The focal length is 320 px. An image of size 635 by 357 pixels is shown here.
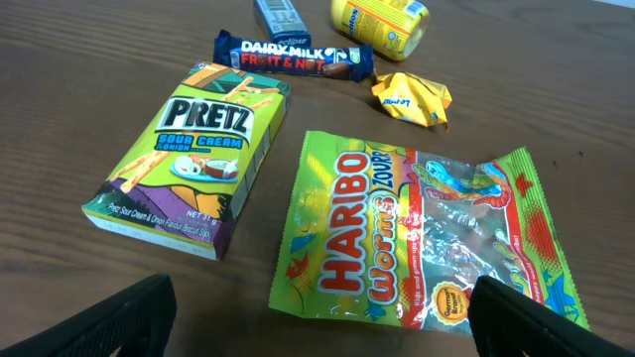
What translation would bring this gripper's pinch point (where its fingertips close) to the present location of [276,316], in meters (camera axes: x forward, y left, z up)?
(0.092, 0.024, -0.047)

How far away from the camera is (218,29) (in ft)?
1.10

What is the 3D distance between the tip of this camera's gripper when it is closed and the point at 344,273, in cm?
10.1

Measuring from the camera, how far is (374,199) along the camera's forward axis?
0.711 ft

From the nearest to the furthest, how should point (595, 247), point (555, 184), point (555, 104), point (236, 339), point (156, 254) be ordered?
point (236, 339) < point (156, 254) < point (595, 247) < point (555, 184) < point (555, 104)

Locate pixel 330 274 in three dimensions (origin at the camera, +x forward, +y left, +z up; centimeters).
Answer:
(19.2, -0.7, -5.7)

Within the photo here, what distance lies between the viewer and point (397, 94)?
27.4 centimetres

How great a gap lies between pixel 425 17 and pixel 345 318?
28.6cm

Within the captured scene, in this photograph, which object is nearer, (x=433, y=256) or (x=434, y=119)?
(x=433, y=256)

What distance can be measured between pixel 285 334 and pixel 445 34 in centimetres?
38.4

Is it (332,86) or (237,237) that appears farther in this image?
(332,86)

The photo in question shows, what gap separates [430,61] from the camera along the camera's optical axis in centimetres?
35.5

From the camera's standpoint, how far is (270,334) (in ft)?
0.60

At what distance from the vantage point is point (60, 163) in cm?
22.4

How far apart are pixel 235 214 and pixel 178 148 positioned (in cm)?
5.6

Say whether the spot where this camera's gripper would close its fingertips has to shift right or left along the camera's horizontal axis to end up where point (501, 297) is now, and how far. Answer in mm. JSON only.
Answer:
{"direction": "right", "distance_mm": 46}

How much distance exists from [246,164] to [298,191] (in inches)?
1.65

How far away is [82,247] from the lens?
0.635 ft

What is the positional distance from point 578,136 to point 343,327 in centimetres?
30.6

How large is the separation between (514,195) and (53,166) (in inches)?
12.87

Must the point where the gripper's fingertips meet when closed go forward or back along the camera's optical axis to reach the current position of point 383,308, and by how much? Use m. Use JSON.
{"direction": "forward", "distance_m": 0.090}

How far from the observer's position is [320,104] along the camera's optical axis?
29.2 centimetres

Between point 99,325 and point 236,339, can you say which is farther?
point 236,339

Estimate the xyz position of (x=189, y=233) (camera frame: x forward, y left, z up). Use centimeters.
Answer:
(17.8, 7.2, -3.0)

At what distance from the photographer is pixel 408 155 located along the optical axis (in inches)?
9.74

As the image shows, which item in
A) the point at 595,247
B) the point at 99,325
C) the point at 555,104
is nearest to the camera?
the point at 99,325

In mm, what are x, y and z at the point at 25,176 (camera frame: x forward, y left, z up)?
(214, 198, 2)
